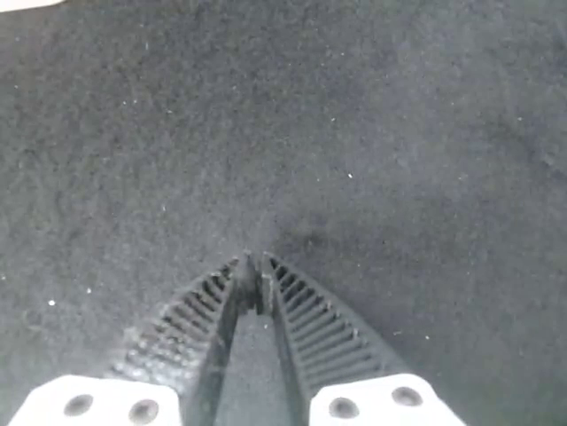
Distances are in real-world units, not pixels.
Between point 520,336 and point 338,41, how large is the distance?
4.57 inches

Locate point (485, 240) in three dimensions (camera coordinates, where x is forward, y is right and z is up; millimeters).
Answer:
(134, 69, -11)

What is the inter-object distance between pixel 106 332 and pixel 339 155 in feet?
0.322

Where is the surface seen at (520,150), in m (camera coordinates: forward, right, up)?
(0.141, 0.085, 0.020)

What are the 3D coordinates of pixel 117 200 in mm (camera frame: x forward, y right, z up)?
(137, -55, 3)

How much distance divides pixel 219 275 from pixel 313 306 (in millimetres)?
28

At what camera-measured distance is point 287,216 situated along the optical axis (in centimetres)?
13.6

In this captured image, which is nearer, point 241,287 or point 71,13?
point 241,287

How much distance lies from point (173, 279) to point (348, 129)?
3.12 inches

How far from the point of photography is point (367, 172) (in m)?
0.138

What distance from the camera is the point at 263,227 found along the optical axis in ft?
0.446

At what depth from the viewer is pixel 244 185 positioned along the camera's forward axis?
137 millimetres

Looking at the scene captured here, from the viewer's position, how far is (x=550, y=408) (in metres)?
0.127

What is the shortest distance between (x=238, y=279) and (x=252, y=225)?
25 millimetres

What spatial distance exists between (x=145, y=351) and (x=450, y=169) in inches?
4.47

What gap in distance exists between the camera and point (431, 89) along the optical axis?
141 mm

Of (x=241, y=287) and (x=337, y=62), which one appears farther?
(x=337, y=62)

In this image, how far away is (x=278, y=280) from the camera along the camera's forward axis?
11.8 cm

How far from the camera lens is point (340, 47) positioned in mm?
143

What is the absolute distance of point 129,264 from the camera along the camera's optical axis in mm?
135
